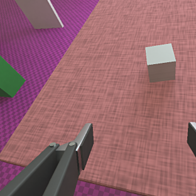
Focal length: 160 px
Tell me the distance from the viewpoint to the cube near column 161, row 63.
278 mm

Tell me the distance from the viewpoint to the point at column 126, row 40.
430 mm

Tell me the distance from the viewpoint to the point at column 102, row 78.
377 mm

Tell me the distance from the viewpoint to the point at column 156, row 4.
492 mm

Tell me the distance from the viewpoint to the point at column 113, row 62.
397 mm

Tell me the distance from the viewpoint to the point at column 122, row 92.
336 mm

